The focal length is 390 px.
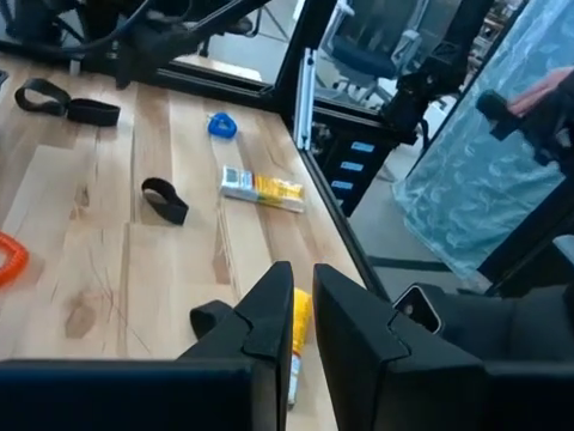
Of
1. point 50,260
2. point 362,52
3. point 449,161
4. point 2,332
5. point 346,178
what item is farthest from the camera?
point 362,52

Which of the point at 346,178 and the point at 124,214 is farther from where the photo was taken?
the point at 346,178

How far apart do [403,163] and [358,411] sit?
2983 millimetres

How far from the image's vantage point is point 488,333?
0.706 m

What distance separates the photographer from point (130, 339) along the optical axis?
25.2cm

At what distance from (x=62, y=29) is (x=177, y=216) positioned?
0.357 m

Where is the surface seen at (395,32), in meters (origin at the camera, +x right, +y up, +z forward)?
(0.835, 1.415, 3.051)

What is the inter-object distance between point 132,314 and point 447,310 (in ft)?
0.786

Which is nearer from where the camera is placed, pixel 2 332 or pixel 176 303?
pixel 2 332

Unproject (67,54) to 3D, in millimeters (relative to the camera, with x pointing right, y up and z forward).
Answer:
(-289, 212, 493)

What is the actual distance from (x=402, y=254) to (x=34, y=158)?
1.901 m

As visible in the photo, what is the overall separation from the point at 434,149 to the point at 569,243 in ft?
4.669

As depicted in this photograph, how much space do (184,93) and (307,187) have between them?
0.815 feet

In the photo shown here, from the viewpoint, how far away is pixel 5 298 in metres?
0.241

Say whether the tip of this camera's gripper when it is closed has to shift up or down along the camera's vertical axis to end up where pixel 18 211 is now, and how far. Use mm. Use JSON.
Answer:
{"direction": "up", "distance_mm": 23}

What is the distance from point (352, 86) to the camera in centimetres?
337.1

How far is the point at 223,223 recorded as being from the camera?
37.9cm

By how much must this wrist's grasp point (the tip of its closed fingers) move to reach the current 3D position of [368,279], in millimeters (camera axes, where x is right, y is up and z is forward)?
(77, -44, 284)

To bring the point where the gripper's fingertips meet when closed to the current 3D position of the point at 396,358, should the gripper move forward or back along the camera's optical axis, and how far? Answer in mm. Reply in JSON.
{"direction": "back", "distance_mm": 50}

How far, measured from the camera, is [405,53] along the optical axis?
3042 mm

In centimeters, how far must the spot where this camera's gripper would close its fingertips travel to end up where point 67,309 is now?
21.2

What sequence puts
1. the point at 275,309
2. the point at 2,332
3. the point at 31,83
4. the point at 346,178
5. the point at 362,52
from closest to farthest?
the point at 275,309 → the point at 2,332 → the point at 31,83 → the point at 346,178 → the point at 362,52

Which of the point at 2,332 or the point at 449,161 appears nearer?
the point at 2,332

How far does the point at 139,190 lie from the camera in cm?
37.1

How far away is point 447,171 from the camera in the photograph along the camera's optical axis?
6.793 ft

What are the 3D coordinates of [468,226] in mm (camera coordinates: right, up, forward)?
(931, -59, 2043)

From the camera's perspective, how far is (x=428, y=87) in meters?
0.663
